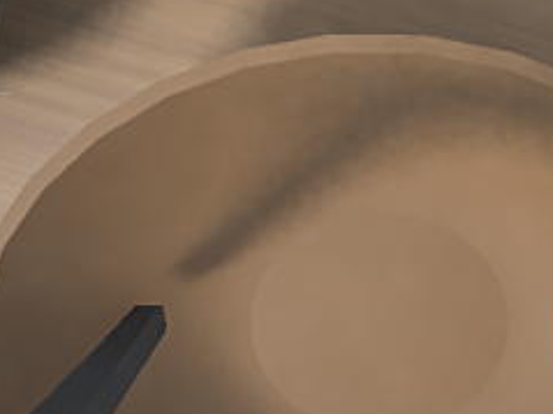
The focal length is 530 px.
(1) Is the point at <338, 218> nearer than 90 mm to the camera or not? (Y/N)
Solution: N
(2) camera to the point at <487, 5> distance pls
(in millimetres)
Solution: 124 mm
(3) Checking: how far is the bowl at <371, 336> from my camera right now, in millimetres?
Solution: 162 mm
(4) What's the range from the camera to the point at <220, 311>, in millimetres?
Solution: 167 mm
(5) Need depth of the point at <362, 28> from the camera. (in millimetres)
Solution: 133 mm
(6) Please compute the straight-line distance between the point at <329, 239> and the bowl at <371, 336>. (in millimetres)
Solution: 34 mm
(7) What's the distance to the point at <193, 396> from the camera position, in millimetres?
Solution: 172 mm
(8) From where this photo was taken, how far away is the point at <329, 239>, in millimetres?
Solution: 153 mm
